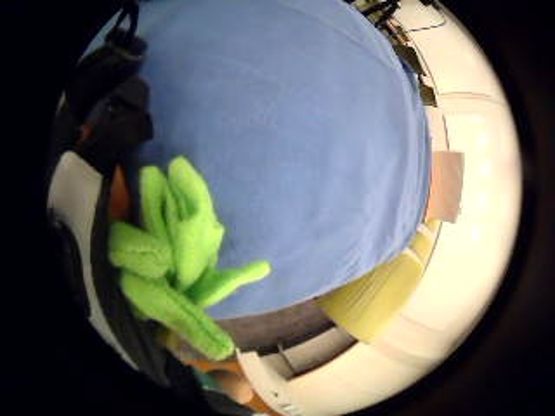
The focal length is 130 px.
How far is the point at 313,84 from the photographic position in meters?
0.057

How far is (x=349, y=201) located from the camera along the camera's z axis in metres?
0.084

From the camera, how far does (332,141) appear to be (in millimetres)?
68

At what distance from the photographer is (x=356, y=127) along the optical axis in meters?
0.075

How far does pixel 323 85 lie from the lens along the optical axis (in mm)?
60

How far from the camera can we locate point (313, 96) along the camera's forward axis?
5.8 cm

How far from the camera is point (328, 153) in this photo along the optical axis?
6.8cm
